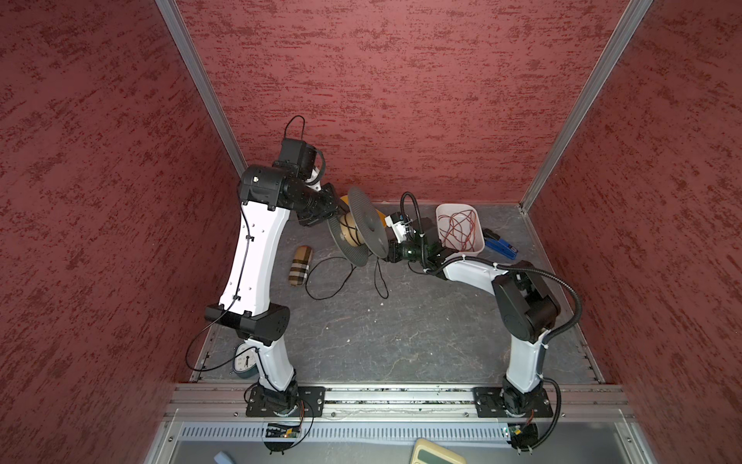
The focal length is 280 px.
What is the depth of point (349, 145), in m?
1.043
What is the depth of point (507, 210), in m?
1.218
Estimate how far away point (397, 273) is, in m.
1.016
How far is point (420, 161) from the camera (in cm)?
109.3
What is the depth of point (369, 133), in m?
0.998
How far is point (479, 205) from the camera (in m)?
1.232
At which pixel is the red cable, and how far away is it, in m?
(463, 222), 1.164 m
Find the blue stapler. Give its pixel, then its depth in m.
(499, 245), 1.061 m
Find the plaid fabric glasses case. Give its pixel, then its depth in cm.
(302, 256), 101.8 cm
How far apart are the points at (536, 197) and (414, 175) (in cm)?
54.3
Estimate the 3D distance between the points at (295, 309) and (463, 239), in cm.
67.7
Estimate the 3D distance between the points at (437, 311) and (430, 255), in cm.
27.6
